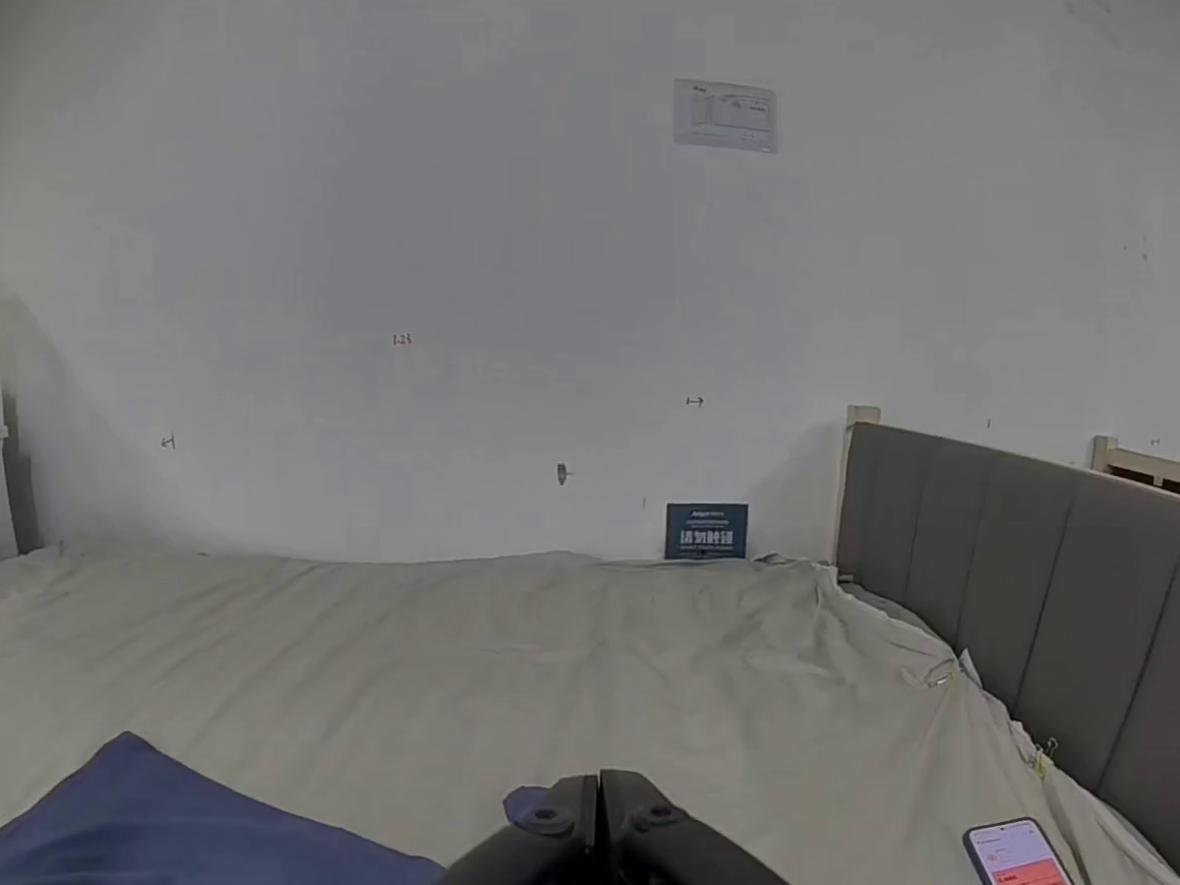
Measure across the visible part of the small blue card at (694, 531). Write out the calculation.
Physical span ~ 17.5 cm
Edge pixels: (666, 531), (746, 531)
Apparent span = 746 - 666 = 80 px
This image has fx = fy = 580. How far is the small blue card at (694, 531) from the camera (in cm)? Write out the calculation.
Distance from the camera = focal length * physical span / apparent span = 580 * 17.5 / 80 = 126.9 cm
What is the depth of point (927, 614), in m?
0.76
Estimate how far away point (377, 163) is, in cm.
101.2
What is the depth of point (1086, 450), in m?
1.21
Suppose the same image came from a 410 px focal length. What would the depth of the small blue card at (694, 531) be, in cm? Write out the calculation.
Distance from the camera = focal length * physical span / apparent span = 410 * 17.5 / 80 = 89.7 cm
